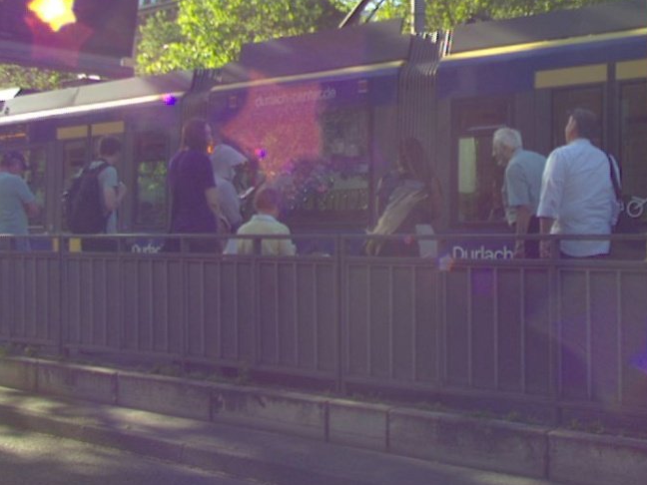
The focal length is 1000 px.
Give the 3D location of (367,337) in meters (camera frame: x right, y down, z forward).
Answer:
(0.26, 0.53, 5.81)

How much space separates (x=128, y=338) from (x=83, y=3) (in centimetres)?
436

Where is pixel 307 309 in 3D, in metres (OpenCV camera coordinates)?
(-0.10, 0.40, 6.09)

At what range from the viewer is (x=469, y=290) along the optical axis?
17.5 ft

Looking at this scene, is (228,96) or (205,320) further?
(228,96)

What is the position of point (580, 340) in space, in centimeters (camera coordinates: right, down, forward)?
(128, 47, 493)

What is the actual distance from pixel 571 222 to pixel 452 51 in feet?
13.8

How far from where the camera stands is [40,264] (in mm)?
7937

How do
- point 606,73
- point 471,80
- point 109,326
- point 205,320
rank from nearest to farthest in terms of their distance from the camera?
point 205,320 < point 109,326 < point 606,73 < point 471,80

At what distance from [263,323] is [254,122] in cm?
559

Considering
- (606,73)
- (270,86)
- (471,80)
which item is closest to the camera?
(606,73)

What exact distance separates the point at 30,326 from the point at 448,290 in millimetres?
3986

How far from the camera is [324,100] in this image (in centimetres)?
1093

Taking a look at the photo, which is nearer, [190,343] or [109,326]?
[190,343]

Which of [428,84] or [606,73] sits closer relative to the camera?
[606,73]

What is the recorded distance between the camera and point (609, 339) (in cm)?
482

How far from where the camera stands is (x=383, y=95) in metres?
10.4

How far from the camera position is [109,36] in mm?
10420

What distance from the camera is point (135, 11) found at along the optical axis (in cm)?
1054

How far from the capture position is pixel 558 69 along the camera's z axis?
9023mm

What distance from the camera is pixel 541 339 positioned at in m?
5.08

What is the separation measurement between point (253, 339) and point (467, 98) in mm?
4274

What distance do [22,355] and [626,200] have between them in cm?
493
